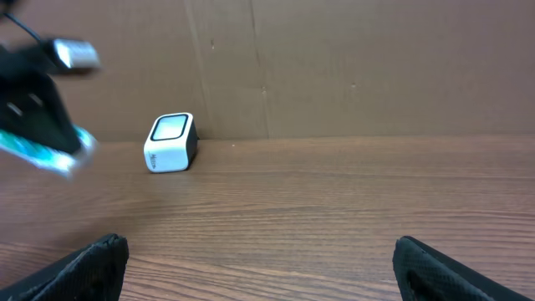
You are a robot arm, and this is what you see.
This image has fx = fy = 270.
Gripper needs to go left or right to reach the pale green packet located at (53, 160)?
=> left
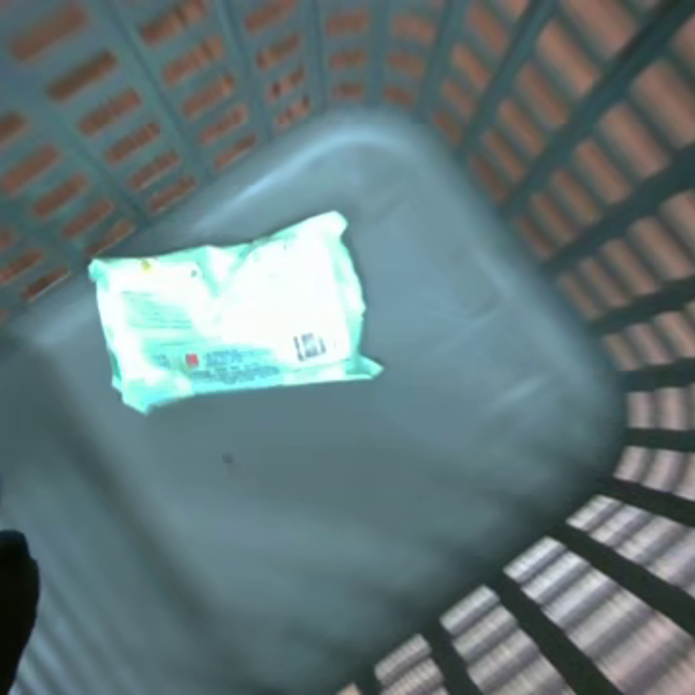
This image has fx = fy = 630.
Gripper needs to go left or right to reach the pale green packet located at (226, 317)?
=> left
